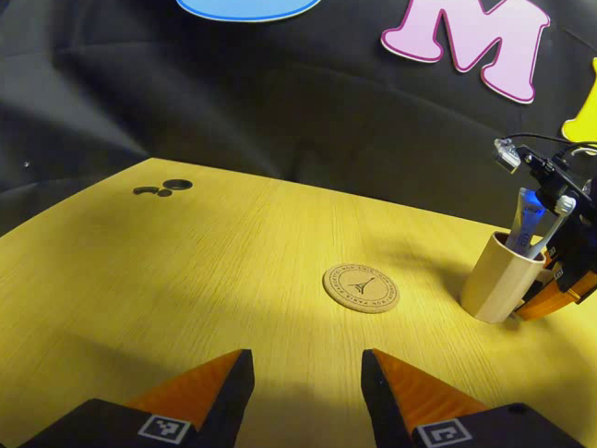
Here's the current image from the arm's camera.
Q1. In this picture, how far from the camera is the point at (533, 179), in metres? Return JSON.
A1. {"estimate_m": 0.525}

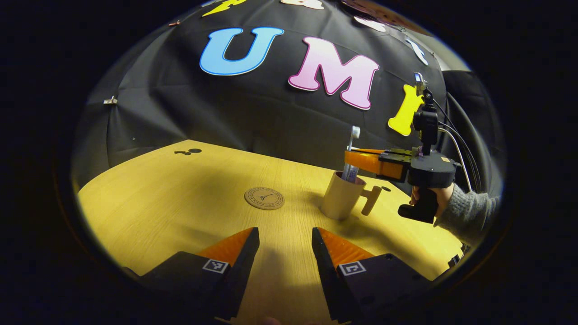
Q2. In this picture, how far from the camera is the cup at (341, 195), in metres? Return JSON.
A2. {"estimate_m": 0.275}

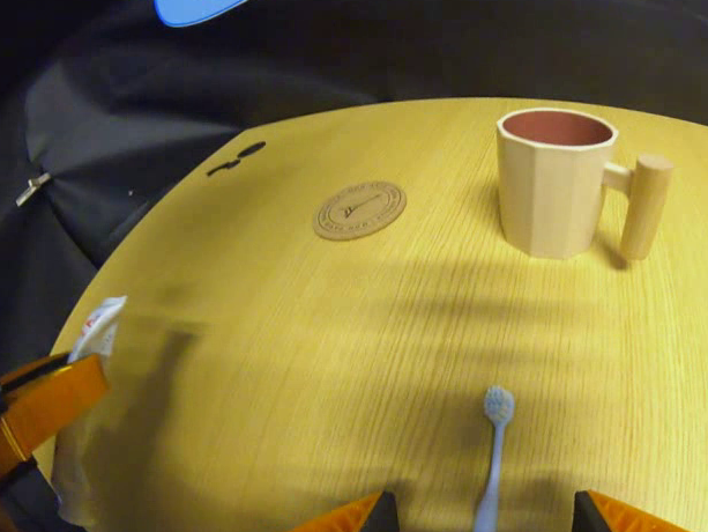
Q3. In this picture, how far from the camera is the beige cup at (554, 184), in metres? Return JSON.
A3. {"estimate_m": 0.193}

